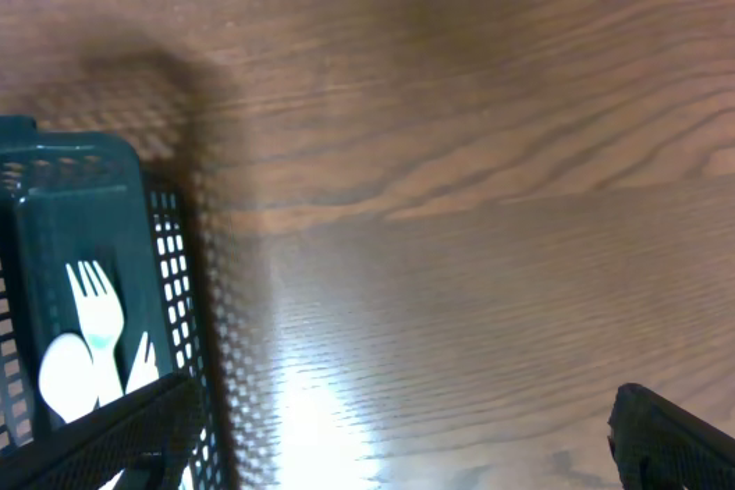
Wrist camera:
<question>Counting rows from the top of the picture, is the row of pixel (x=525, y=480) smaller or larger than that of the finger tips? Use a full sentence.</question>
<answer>The row number is larger for pixel (x=525, y=480).</answer>
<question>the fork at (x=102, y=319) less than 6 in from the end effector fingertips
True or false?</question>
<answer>false</answer>
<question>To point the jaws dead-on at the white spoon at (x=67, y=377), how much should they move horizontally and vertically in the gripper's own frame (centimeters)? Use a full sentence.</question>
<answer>To center the white spoon at (x=67, y=377) on the tool axis, the gripper moves 20.6 cm left and 11.4 cm down.</answer>
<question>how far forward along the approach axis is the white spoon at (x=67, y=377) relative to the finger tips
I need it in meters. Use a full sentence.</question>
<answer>The axial distance from the jaws to the white spoon at (x=67, y=377) is 0.142 m.</answer>
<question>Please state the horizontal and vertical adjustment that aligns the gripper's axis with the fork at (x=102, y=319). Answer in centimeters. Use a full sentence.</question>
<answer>The sideways and vertical offset from the gripper's axis to the fork at (x=102, y=319) is 18.7 cm left and 8.4 cm down.</answer>
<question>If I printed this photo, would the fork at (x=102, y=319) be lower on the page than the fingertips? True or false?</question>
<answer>False.</answer>
